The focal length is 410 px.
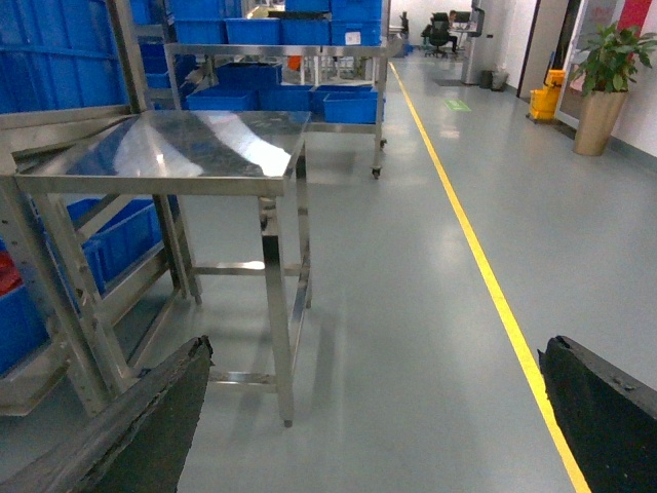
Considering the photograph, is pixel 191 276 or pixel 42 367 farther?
pixel 191 276

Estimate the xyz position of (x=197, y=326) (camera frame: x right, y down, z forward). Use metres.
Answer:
(-0.550, 0.281, 1.633)

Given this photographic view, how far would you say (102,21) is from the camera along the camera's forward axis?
1.23 metres

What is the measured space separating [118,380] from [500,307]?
144.6 cm

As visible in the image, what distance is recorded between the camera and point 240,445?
3.879 feet

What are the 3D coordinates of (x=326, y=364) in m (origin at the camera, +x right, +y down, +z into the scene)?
(-0.034, 0.386, 1.462)

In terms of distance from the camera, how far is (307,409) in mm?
1292

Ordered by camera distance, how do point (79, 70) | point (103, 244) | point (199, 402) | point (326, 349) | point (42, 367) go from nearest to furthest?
point (199, 402) → point (42, 367) → point (79, 70) → point (103, 244) → point (326, 349)

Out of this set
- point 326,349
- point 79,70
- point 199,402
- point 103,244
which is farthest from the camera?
point 326,349

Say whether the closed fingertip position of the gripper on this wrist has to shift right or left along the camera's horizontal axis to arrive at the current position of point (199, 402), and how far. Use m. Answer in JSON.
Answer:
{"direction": "left", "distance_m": 0.040}

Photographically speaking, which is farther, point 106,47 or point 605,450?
point 106,47

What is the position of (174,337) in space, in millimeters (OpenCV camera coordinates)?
(-620, 314, 1571)

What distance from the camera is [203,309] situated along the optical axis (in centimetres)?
172.0

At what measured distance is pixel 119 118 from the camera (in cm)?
123.8

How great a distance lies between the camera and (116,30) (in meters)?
1.21

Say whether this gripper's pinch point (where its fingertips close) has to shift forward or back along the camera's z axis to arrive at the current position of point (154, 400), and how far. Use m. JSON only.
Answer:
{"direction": "back", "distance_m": 0.027}

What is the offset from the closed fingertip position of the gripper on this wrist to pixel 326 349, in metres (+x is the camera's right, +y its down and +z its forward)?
(-0.044, 0.325, 1.419)

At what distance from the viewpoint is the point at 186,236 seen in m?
1.57

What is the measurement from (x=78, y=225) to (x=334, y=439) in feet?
2.90

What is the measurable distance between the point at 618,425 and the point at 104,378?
1315mm

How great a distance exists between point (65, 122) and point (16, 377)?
61.5 cm

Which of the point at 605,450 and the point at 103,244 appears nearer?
the point at 605,450

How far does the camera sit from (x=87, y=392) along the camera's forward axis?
111.5cm

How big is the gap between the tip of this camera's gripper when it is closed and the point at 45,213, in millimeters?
996

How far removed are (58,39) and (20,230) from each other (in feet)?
1.86

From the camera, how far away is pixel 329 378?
4.607 ft

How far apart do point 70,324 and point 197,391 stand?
111.1 cm
